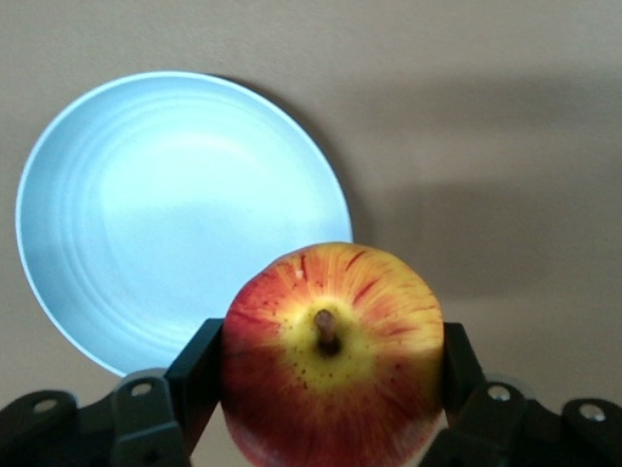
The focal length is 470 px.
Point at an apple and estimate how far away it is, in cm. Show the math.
Pixel: (333, 332)
Edge pixels: (221, 354), (441, 354)
Apparent size = 441 - 221 = 220 px
Actual size ≈ 6.1 cm
Distance from the camera = focal length * actual size / apparent size = 470 * 6.1 / 220 = 13.0 cm
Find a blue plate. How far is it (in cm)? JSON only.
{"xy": [171, 181], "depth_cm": 29.0}
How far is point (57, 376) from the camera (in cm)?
32.4
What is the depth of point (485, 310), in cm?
30.7
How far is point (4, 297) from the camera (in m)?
0.31
